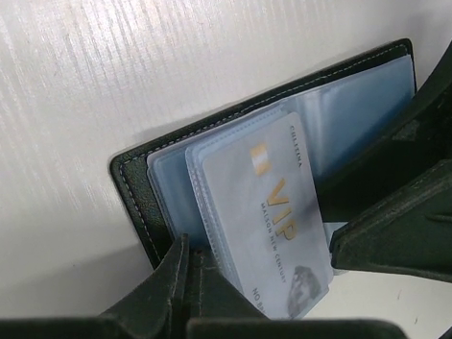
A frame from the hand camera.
With respect to the fingers, the thin credit card at (250, 172) is located on the right.
From the lens, the card holder at (129, 167) is about 0.135 meters away.
The approach-axis offset between the TCP and the thin credit card at (250, 172) is 0.023 meters.
In the photo, the card holder at (129, 167) is found to the left of the gripper.
